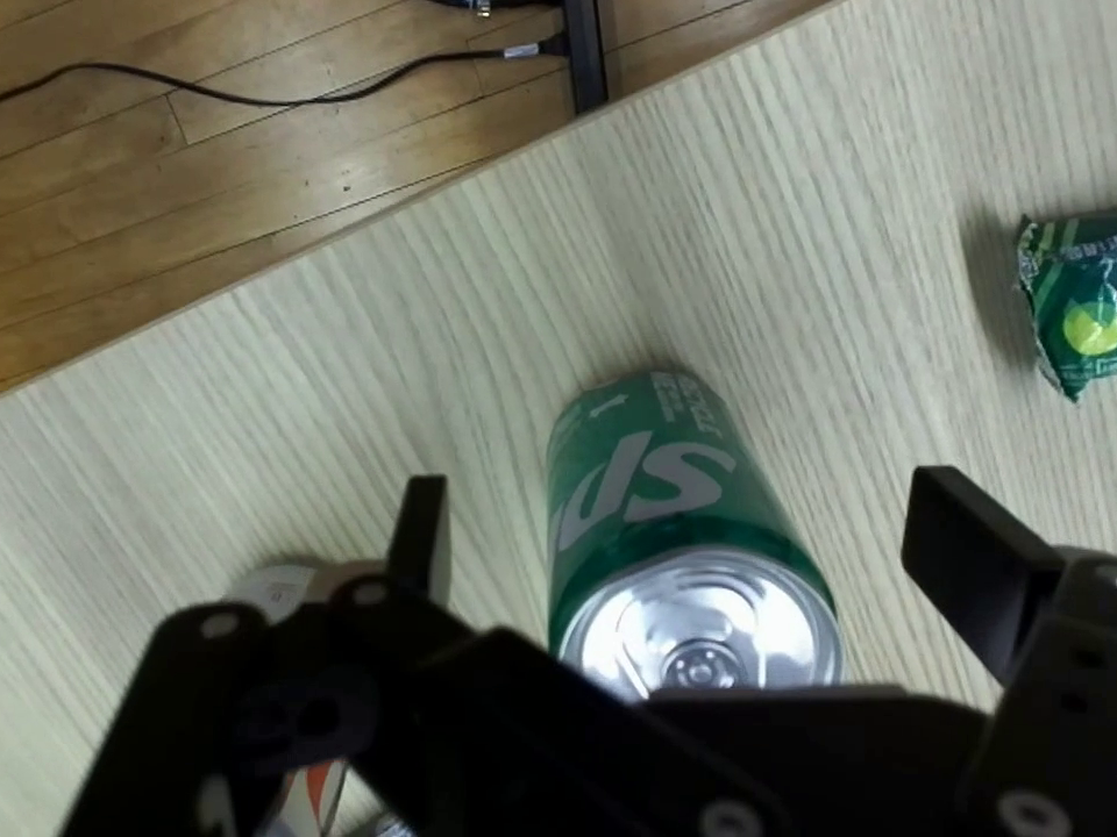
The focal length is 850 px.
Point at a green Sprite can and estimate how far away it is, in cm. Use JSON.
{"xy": [689, 588], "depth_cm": 15.3}
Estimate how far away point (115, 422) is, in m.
0.263
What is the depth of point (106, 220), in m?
0.971
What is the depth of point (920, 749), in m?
0.085
